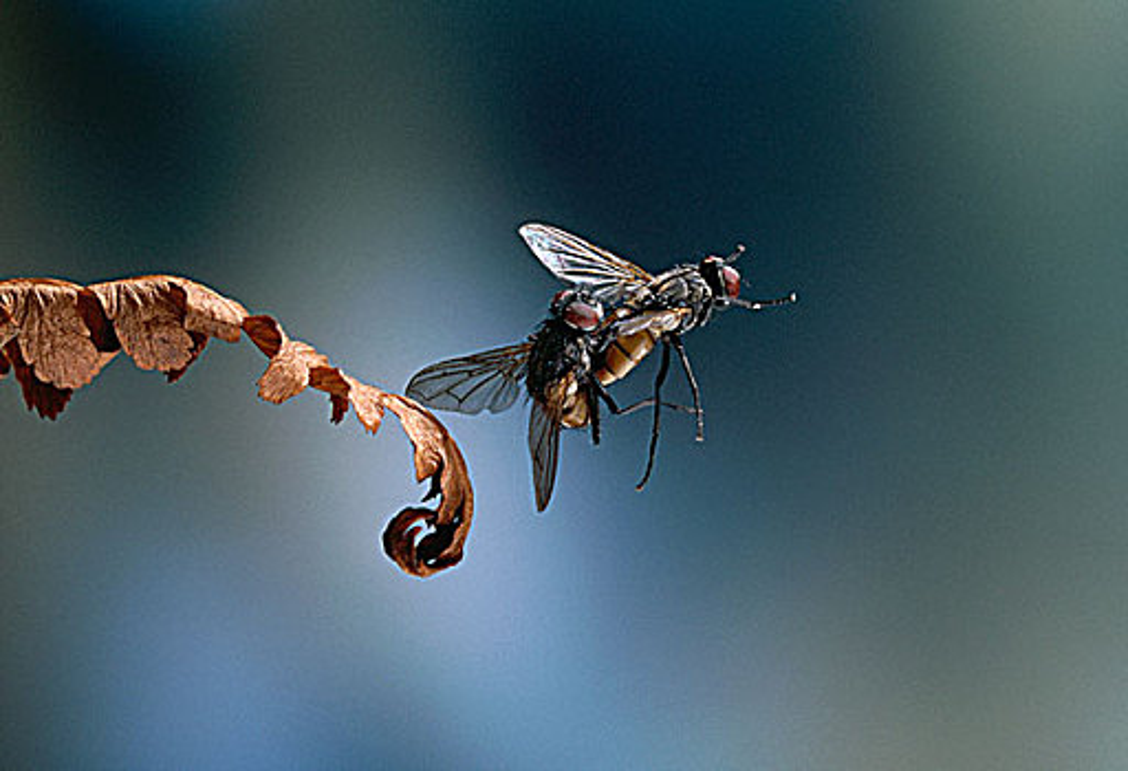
> distance from camera to the brown leaf at (443, 483)?
a: 6 centimetres
b: 9 centimetres
c: 16 centimetres
a
> Checking: how far is the fly at (644, 309) from my camera right now?
a: 6 centimetres
b: 3 centimetres
c: 13 centimetres
a
> What's the straight distance from the fly at (644, 309) over to pixel (732, 349)? A rough figure will do.
2 centimetres
> Can you estimate how far the brown leaf at (443, 483) is from pixel (754, 415)?
a: 5 centimetres
b: 3 centimetres
b
> Give me the depth of pixel (926, 29).
a: 18 centimetres
b: 8 centimetres
c: 6 centimetres
d: 12 centimetres
b
